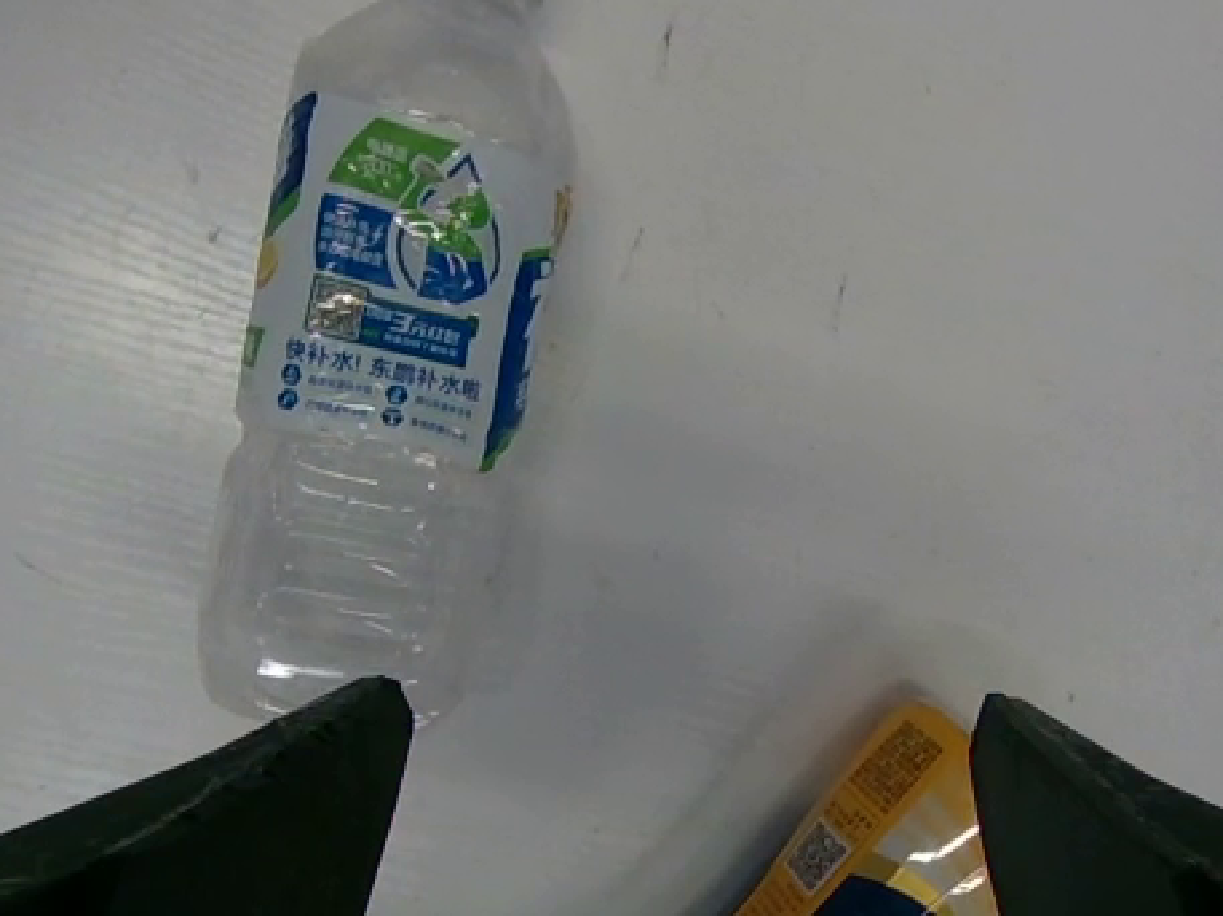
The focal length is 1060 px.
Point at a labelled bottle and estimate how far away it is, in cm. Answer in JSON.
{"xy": [421, 202], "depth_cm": 22.2}
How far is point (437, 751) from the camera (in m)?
0.310
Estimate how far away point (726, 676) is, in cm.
33.0
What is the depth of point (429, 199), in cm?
22.2
